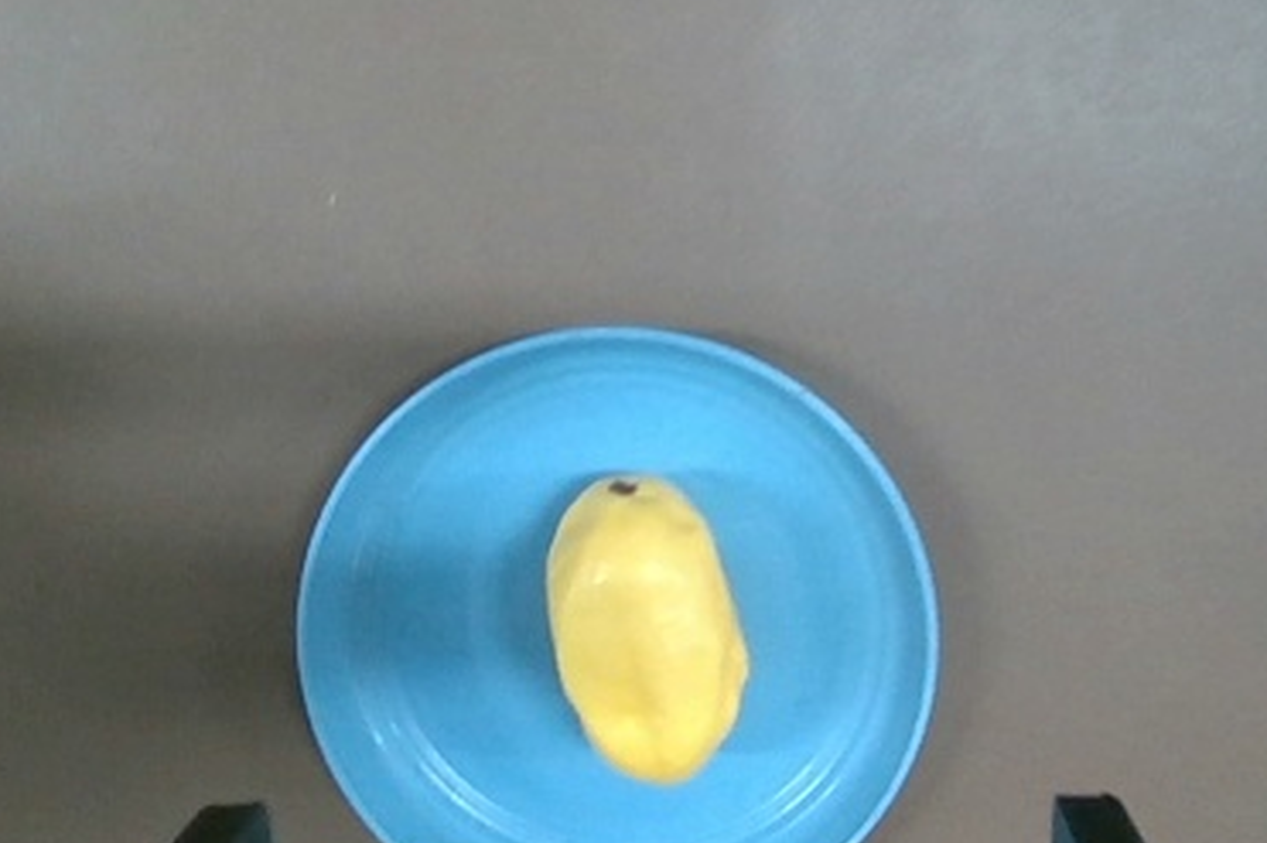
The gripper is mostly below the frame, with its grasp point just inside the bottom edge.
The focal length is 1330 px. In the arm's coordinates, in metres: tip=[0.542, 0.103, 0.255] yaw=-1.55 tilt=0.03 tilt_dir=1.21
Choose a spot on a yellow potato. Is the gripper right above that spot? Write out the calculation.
Yellow potato: at (647, 629)
Where the gripper would land: (734, 454)
Offset right in the image: about -0.023 m
Offset up in the image: about -0.038 m
Image right, in the arm's axes = (cos(yaw), sin(yaw)) = (cos(-1.55), sin(-1.55)) = (0.021, -1.000)
Image up, in the arm's axes = (-sin(yaw), cos(yaw)) = (1.000, 0.021)
Move = offset right * image right + offset up * image up = -0.023 * (0.021, -1.000) + (-0.038) * (1.000, 0.021) = (-0.038, 0.022) m
New position = tip + move = (0.542, 0.103) + (-0.038, 0.022) = (0.504, 0.125) m
Length of the move = sqrt((-0.038)^2 + 0.022^2) = 0.044 m
Lined up (within 0.02 m)? 0.044 >= 0.02, so no
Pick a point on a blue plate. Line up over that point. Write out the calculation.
Blue plate: at (425, 650)
Where the gripper would land: (734, 454)
Offset right in the image: about -0.100 m
Offset up in the image: about -0.062 m
Image right, in the arm's axes = (cos(yaw), sin(yaw)) = (cos(-1.55), sin(-1.55)) = (0.021, -1.000)
Image up, in the arm's axes = (-sin(yaw), cos(yaw)) = (1.000, 0.021)
Move = offset right * image right + offset up * image up = -0.100 * (0.021, -1.000) + (-0.062) * (1.000, 0.021) = (-0.064, 0.099) m
New position = tip + move = (0.542, 0.103) + (-0.064, 0.099) = (0.478, 0.202) m
Length of the move = sqrt((-0.064)^2 + 0.099^2) = 0.118 m
Lined up to begin with (within 0.02 m)? 0.118 >= 0.02, so no
